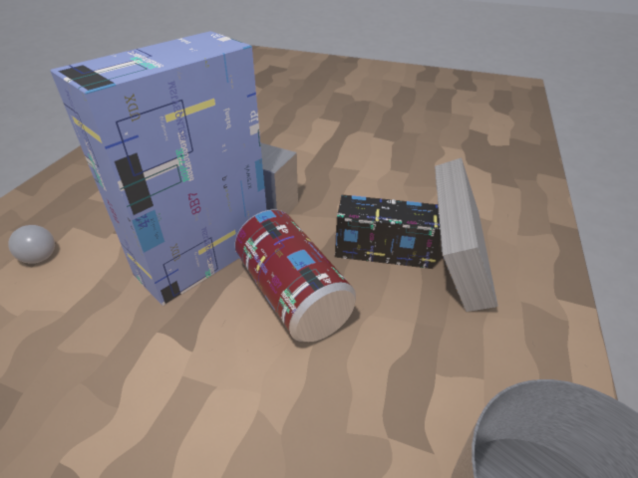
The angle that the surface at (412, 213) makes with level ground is 0 deg.
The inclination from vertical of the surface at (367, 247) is 0 deg.
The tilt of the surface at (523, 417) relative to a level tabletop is 88 deg.
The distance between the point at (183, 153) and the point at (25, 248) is 8.4 in.
